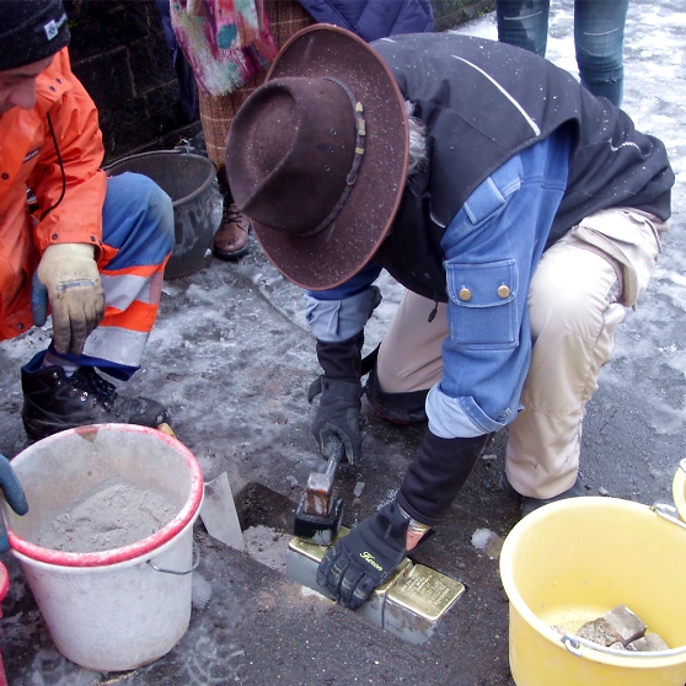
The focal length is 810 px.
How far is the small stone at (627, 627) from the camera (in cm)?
183.7
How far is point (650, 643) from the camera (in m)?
1.80
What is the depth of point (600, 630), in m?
1.84
